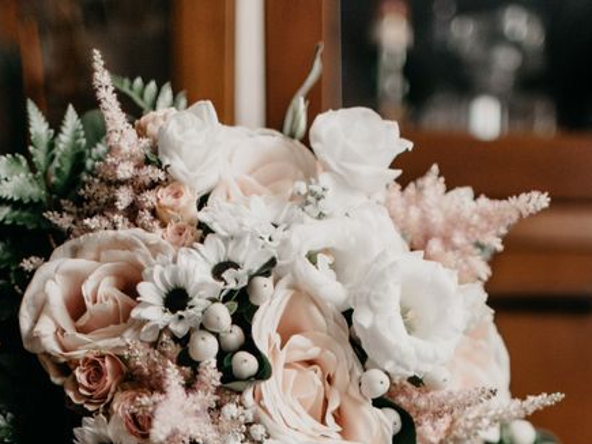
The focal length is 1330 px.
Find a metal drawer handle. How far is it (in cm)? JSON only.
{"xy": [560, 300], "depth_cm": 119.4}
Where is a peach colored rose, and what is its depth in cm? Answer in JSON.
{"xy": [313, 377], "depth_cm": 60.7}
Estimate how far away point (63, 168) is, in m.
0.666
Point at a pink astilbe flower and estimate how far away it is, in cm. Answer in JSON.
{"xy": [114, 173], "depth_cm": 63.2}
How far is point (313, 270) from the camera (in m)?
0.601
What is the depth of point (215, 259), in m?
0.599
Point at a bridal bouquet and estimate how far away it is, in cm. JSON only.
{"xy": [215, 357], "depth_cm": 60.2}
